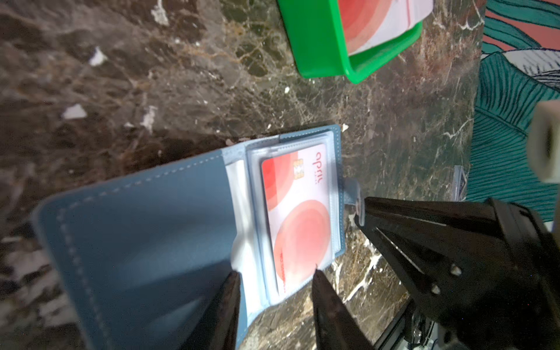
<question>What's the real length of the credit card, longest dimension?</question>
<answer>Approximately 82 millimeters.</answer>
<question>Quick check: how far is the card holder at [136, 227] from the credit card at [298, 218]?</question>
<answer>Approximately 84 millimeters.</answer>
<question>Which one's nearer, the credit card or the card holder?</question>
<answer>The card holder.</answer>
